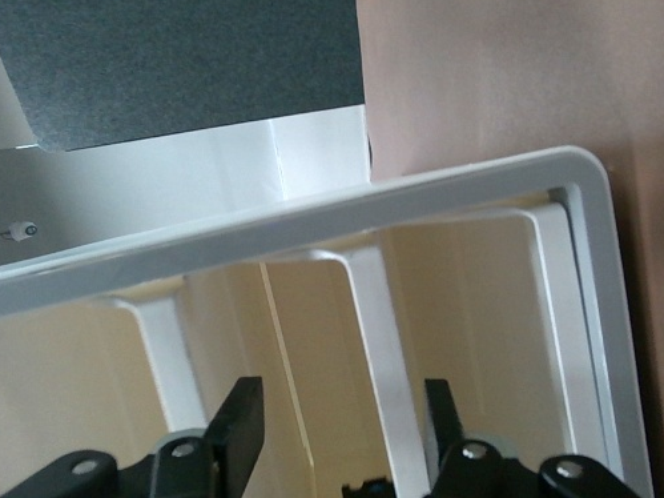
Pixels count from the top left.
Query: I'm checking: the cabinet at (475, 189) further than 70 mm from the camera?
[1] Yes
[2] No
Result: 1
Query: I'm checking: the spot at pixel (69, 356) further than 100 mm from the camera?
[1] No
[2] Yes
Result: 2
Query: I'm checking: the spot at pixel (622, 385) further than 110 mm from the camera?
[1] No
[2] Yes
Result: 2
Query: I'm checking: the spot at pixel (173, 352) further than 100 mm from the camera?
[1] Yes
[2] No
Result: 1
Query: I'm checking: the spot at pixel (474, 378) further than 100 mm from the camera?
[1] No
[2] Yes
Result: 2
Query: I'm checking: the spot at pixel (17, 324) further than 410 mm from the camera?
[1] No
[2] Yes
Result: 1
